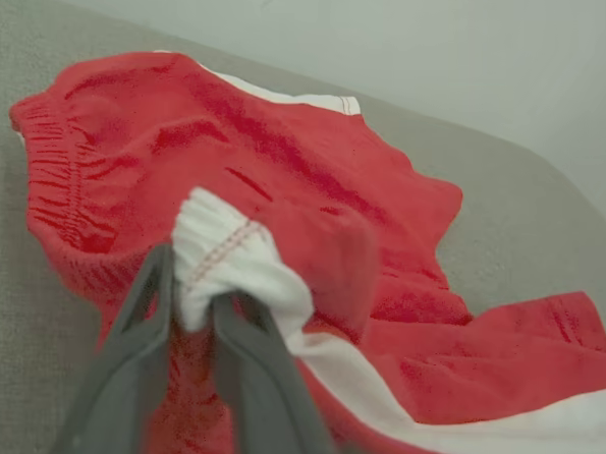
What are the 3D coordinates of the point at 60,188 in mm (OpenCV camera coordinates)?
(-84, -13, 161)

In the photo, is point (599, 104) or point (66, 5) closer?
point (66, 5)

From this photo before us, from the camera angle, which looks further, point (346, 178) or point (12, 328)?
point (346, 178)

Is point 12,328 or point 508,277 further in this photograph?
point 508,277

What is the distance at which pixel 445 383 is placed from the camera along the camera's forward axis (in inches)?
8.09

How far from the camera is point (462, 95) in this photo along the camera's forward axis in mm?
772

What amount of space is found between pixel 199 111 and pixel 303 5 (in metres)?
0.359

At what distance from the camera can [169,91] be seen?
9.92 inches

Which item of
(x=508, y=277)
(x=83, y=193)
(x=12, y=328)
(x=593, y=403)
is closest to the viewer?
(x=12, y=328)

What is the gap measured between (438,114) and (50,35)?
628mm

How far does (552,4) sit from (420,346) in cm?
63.2

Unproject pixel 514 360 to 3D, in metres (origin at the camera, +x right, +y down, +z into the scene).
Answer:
(0.083, 0.054, 0.226)

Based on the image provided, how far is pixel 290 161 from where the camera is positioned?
0.910 feet

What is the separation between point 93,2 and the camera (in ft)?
1.513

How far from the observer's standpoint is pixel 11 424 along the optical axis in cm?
12.8

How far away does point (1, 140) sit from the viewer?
183 millimetres

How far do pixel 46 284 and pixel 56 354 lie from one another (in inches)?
1.00

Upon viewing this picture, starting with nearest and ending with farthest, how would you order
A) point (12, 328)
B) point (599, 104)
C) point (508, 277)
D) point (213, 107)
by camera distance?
1. point (12, 328)
2. point (213, 107)
3. point (508, 277)
4. point (599, 104)

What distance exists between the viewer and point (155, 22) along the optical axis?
0.505 metres

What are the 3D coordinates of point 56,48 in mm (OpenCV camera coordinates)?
(-134, -99, 250)

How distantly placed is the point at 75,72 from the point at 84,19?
121 millimetres

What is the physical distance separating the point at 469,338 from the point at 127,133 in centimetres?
17.2

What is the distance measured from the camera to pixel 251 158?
0.264 metres
